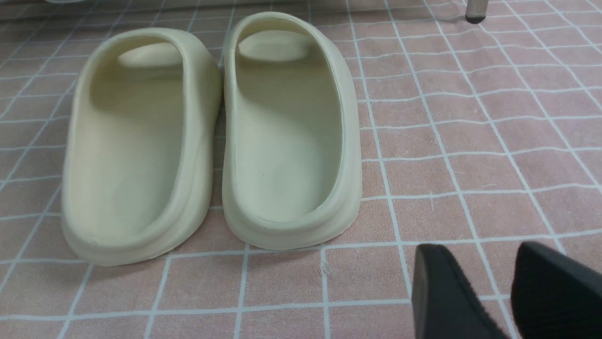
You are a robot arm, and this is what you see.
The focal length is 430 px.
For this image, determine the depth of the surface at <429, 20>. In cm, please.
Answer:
Its depth is about 54.1 cm.
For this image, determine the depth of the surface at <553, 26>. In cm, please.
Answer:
Its depth is about 50.3 cm.
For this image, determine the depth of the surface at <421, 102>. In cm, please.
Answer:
Its depth is about 42.3 cm.
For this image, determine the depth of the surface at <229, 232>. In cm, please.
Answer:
Its depth is about 32.5 cm.
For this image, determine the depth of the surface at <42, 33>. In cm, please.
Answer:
Its depth is about 62.9 cm.
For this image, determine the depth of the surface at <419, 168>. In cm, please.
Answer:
Its depth is about 35.6 cm.
